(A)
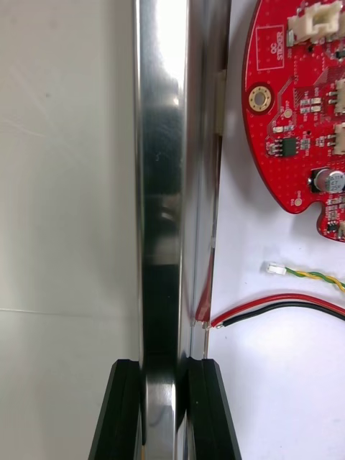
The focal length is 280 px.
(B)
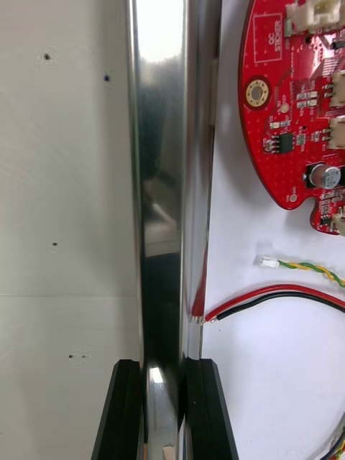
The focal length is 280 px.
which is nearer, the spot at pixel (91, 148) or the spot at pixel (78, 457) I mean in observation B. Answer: spot at pixel (91, 148)
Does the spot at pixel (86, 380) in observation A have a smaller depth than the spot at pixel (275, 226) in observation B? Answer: No.
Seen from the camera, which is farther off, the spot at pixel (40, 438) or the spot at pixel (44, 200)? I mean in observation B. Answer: spot at pixel (40, 438)
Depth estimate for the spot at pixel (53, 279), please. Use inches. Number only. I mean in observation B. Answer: 4.7
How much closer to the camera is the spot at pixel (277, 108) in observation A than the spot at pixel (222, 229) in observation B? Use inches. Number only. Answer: 1.2
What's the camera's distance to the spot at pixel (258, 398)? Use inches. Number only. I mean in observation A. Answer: 5.4
